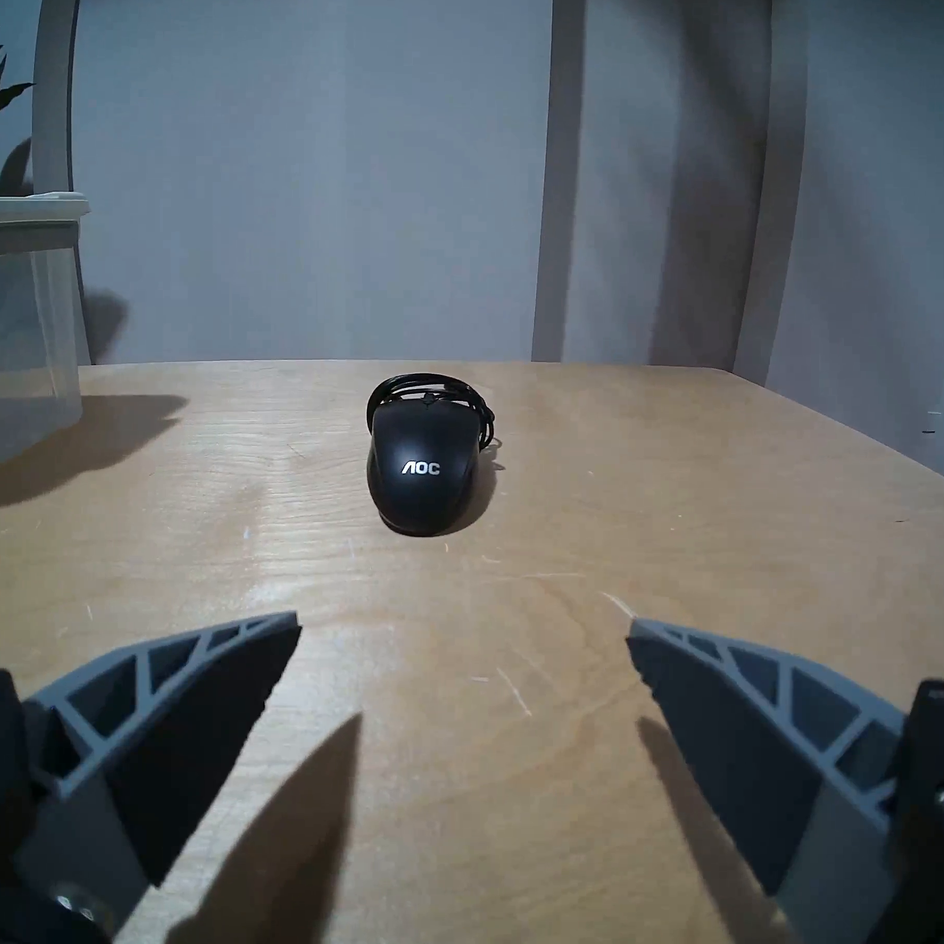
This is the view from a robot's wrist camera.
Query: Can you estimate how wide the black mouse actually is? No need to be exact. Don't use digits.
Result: Five centimetres
